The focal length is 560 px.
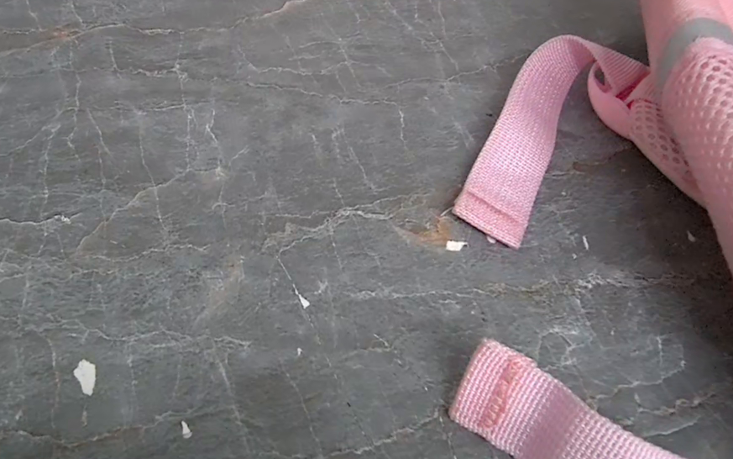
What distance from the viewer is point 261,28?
25.9cm

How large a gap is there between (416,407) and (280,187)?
87mm

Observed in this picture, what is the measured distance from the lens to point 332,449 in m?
0.16

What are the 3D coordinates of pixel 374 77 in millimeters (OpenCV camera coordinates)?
(1, -61, 252)

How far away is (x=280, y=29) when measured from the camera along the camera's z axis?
26.1 cm

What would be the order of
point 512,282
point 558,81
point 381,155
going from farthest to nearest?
point 558,81 → point 381,155 → point 512,282

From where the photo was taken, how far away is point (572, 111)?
0.852 ft

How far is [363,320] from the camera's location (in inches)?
7.20

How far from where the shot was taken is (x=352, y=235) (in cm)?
20.1

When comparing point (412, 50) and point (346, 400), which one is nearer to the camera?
point (346, 400)

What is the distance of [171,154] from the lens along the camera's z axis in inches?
8.14

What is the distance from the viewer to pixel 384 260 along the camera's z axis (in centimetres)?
19.8

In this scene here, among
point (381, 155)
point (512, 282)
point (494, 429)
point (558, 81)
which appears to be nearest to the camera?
point (494, 429)

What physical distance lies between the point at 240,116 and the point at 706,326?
0.17m

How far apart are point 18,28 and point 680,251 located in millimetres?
281

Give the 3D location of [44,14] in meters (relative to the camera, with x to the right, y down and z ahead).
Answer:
(-0.151, -0.095, 0.241)

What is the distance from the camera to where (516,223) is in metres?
0.21

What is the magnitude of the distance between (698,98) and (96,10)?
0.780ft

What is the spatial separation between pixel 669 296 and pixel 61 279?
0.20 m

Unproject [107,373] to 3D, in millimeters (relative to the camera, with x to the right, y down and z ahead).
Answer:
(-77, 40, 154)

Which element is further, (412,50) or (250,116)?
(412,50)

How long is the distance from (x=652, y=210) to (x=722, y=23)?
0.06 meters

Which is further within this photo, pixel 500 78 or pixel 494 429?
pixel 500 78
